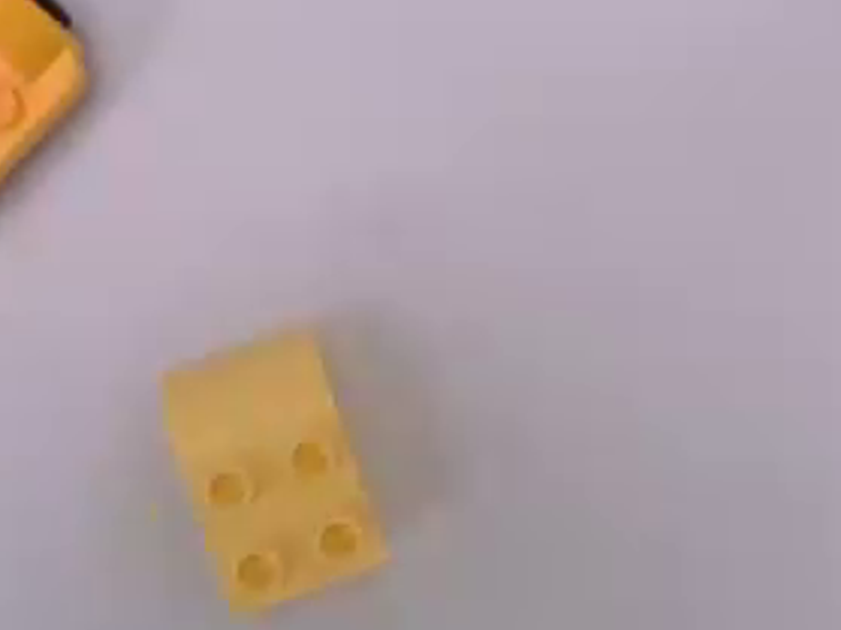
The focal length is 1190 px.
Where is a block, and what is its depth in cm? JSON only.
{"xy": [254, 423], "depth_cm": 22.2}
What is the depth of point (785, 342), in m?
0.258
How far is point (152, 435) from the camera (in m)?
0.241
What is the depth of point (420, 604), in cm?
24.4
